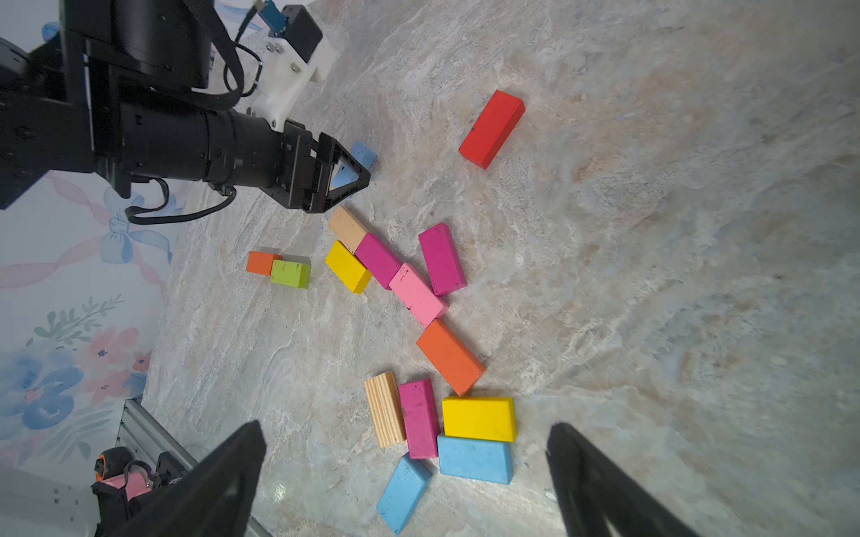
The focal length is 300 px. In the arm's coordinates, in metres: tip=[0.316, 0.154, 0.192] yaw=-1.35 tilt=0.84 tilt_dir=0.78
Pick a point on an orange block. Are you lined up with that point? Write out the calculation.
Orange block: at (455, 362)
Going straight down, the gripper lands at: (524, 379)
Offset right in the image ≈ -0.055 m
Offset up in the image ≈ 0.012 m
Image right, in the arm's axes = (cos(yaw), sin(yaw)) = (cos(-1.35), sin(-1.35)) = (0.219, -0.976)
Image up, in the arm's axes = (-sin(yaw), cos(yaw)) = (0.976, 0.219)
Move = offset right × image right + offset up × image up = -0.055 × (0.219, -0.976) + 0.012 × (0.976, 0.219) = (0.000, 0.056) m
New position = tip + move = (0.316, 0.154) + (0.000, 0.056) = (0.316, 0.210) m
Distance to move = √(0.000² + 0.056²) = 0.056 m
Lined up (within 0.02 m)? 0.056 ≥ 0.02, so no
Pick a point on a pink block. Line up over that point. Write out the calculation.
Pink block: at (422, 303)
Going straight down, the gripper lands at: (524, 379)
Offset right in the image ≈ -0.086 m
Offset up in the image ≈ 0.062 m
Image right, in the arm's axes = (cos(yaw), sin(yaw)) = (cos(-1.35), sin(-1.35)) = (0.219, -0.976)
Image up, in the arm's axes = (-sin(yaw), cos(yaw)) = (0.976, 0.219)
Move = offset right × image right + offset up × image up = -0.086 × (0.219, -0.976) + 0.062 × (0.976, 0.219) = (0.042, 0.098) m
New position = tip + move = (0.316, 0.154) + (0.042, 0.098) = (0.358, 0.252) m
Distance to move = √(0.042² + 0.098²) = 0.107 m
Lined up already (within 0.02 m)? 0.107 ≥ 0.02, so no
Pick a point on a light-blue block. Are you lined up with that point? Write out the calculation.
Light-blue block: at (410, 478)
Going straight down, the gripper lands at: (524, 379)
Offset right in the image ≈ -0.102 m
Offset up in the image ≈ -0.084 m
Image right, in the arm's axes = (cos(yaw), sin(yaw)) = (cos(-1.35), sin(-1.35)) = (0.219, -0.976)
Image up, in the arm's axes = (-sin(yaw), cos(yaw)) = (0.976, 0.219)
Move = offset right × image right + offset up × image up = -0.102 × (0.219, -0.976) + (-0.084) × (0.976, 0.219) = (-0.104, 0.081) m
New position = tip + move = (0.316, 0.154) + (-0.104, 0.081) = (0.212, 0.235) m
Distance to move = √((-0.104)² + 0.081²) = 0.132 m
Lined up (within 0.02 m)? 0.132 ≥ 0.02, so no
